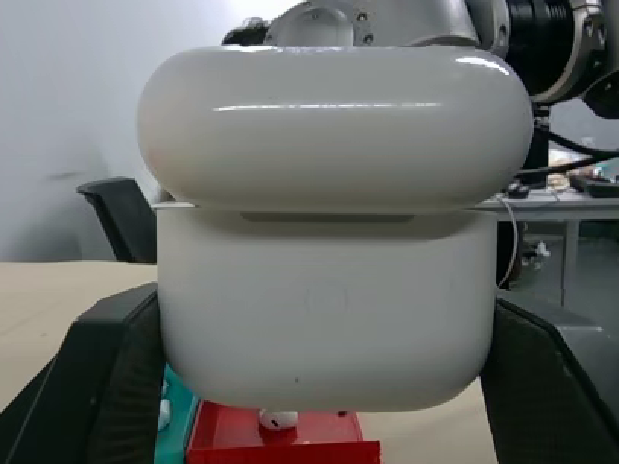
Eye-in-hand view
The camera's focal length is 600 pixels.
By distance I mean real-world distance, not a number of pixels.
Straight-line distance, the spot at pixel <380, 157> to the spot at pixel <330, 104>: 9 mm.
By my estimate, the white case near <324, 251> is 82 mm from the camera.
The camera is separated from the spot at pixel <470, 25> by 312 mm.
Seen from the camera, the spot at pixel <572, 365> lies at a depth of 69 mm.
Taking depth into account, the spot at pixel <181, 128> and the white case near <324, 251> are 25 mm apart.
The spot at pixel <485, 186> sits 78 mm from the camera.
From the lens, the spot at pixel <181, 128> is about 75 mm away.
